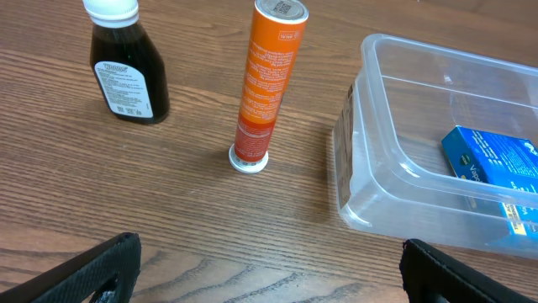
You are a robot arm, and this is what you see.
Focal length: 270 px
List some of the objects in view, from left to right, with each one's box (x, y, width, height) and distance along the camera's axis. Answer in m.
- dark bottle: [84, 0, 86, 124]; 0.193 m
- orange cylindrical tube: [229, 0, 80, 173]; 0.129 m
- clear plastic bin: [334, 35, 204, 223]; 0.150 m
- blue box: [442, 126, 96, 114]; 0.249 m

